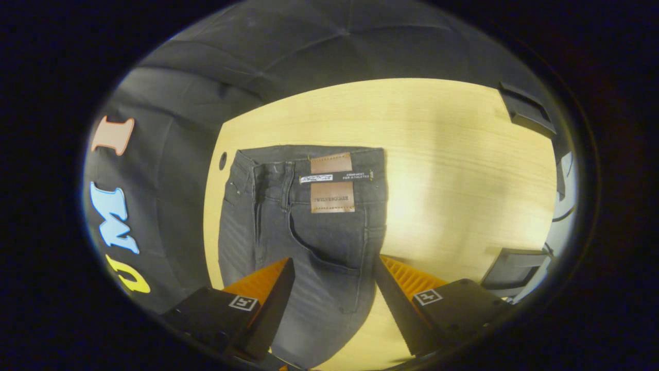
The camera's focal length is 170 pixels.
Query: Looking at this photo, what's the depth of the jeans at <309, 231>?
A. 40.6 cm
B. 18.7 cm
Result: B
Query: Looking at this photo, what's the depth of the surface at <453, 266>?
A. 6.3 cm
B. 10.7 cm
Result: B
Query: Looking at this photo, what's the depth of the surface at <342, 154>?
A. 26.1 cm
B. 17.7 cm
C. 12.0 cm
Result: B
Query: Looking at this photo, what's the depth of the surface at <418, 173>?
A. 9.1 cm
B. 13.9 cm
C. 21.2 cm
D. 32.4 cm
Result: B
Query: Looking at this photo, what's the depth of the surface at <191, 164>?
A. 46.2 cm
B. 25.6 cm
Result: A
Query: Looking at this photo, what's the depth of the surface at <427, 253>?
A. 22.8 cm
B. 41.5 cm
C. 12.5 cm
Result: C
